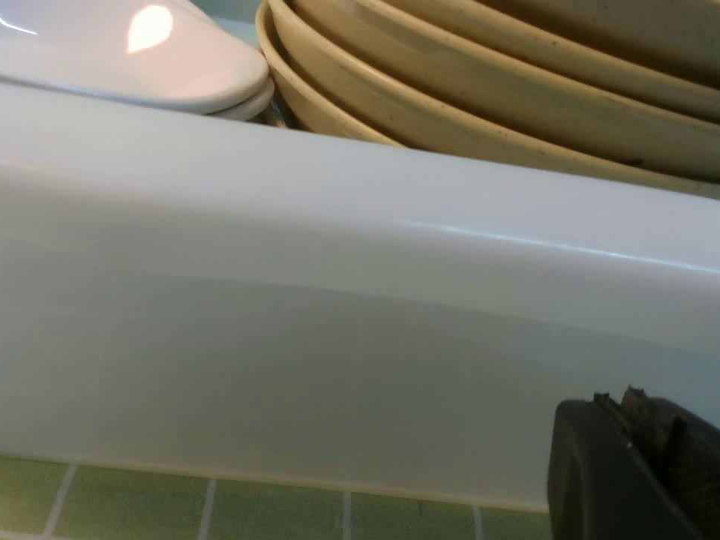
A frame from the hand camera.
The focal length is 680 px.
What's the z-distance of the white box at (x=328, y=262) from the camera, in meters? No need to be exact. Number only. 0.14
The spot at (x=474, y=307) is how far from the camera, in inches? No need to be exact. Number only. 6
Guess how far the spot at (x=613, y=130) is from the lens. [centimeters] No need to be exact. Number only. 19
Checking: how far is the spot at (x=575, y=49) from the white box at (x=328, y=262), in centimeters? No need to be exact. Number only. 9
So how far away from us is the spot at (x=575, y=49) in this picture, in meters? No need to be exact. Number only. 0.18
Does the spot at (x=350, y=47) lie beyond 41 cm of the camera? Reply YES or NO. NO
